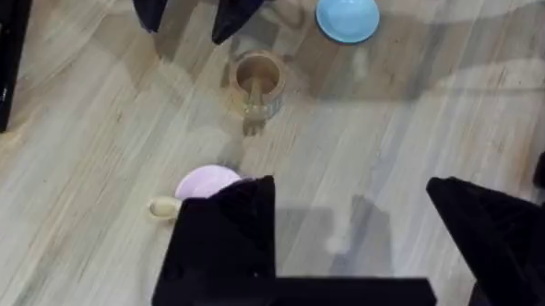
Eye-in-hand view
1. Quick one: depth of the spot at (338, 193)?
About 374 millimetres.
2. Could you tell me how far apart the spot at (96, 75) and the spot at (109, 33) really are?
About 55 millimetres.
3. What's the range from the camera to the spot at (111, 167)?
About 368 millimetres.
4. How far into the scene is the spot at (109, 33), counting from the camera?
About 407 millimetres.
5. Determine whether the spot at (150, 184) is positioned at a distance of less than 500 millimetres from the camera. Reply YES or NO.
YES.
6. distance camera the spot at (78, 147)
About 371 millimetres.
